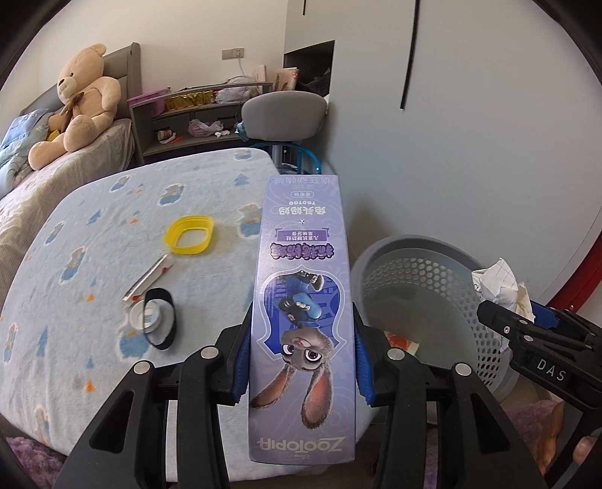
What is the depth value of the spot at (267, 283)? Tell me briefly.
Estimated at 4.1in.

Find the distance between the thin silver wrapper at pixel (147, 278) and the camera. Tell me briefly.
Close to 9.4in.

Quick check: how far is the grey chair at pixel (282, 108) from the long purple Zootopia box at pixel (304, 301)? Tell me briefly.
Straight line: 35.3in.

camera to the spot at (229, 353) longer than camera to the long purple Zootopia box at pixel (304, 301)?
Nope.

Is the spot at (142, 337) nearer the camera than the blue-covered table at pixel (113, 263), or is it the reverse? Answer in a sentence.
The spot at (142, 337) is closest.

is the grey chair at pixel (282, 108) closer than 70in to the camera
Yep.

